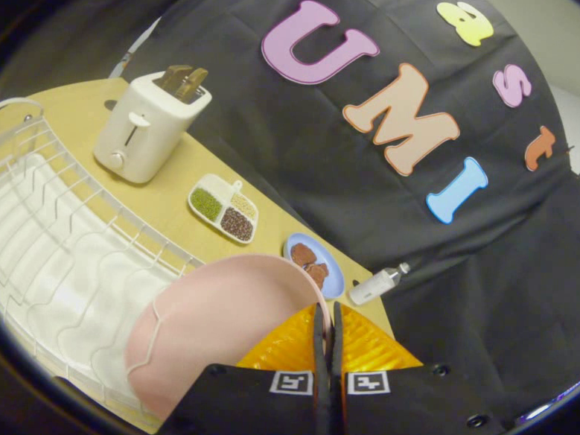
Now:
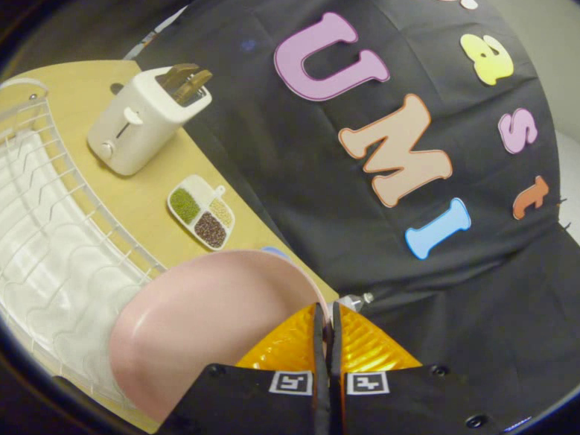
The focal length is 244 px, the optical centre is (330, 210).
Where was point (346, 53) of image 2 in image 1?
[332, 35]
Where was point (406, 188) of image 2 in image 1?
[419, 154]
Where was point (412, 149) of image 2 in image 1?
[417, 115]
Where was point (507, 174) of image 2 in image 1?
[512, 128]
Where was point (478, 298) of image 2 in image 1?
[509, 256]
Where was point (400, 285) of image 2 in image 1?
[431, 253]
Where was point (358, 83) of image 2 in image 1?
[350, 61]
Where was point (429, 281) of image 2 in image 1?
[458, 245]
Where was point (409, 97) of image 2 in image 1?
[403, 66]
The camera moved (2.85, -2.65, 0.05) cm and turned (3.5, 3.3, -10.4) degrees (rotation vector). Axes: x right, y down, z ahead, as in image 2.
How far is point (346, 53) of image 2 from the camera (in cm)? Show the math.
Match in image 1: (332, 35)
Lens distortion: too large to triangulate
Depth by eye: about 60.2 cm
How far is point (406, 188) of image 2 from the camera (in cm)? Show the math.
Match in image 1: (419, 154)
Lens distortion: too large to triangulate
Depth by eye: about 82.4 cm
